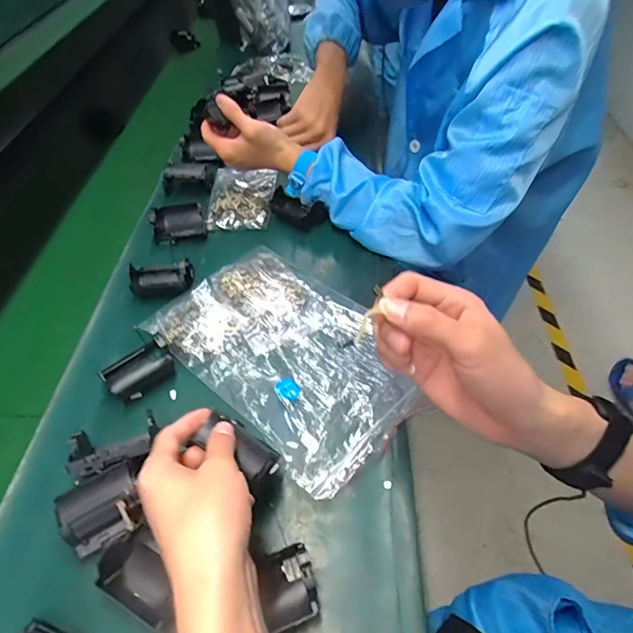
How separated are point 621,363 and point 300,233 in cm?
96.4

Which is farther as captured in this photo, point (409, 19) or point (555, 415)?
point (409, 19)

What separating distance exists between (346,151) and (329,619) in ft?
1.728

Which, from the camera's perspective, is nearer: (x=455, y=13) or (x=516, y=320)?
(x=455, y=13)

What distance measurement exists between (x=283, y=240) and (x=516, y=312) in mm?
1024

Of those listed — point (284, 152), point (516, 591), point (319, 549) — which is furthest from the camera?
point (284, 152)

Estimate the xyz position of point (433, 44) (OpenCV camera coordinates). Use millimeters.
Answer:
(142, -332, 546)

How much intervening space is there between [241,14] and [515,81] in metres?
0.744

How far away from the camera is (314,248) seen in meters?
0.609

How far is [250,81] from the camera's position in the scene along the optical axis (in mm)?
826

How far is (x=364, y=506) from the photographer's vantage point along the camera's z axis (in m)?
0.380

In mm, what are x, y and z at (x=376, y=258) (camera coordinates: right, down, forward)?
(78, -76, 586)

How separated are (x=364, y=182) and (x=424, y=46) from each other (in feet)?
0.603

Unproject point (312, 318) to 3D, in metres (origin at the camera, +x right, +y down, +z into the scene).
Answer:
(-0.004, 0.003, 0.502)

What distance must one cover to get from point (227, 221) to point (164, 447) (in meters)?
0.380

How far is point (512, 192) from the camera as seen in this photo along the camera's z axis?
51.5cm

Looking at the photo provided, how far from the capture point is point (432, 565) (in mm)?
1000

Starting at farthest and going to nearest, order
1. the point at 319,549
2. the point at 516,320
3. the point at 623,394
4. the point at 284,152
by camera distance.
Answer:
the point at 516,320, the point at 623,394, the point at 284,152, the point at 319,549

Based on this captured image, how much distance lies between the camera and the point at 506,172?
1.653 feet

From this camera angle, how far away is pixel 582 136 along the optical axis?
0.610 m

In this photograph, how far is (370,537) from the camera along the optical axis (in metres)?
0.365

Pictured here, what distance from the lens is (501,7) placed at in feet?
1.568
